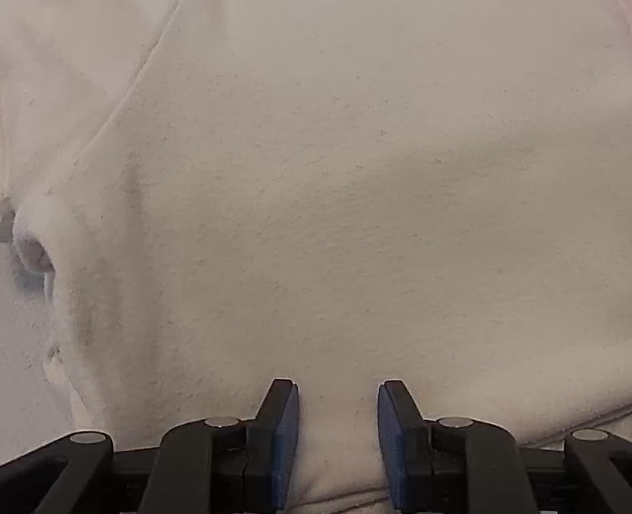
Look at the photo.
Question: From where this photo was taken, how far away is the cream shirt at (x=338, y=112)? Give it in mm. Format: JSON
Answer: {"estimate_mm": 173}

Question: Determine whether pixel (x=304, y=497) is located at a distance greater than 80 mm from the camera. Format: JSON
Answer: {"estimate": true}

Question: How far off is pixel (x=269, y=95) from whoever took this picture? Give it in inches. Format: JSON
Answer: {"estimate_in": 6.8}

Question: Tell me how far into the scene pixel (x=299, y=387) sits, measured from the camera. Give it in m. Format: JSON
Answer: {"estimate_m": 0.152}

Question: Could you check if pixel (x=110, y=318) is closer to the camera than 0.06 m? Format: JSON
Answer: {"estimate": false}

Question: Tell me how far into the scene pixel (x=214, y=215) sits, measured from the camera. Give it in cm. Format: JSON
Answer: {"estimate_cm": 15.8}

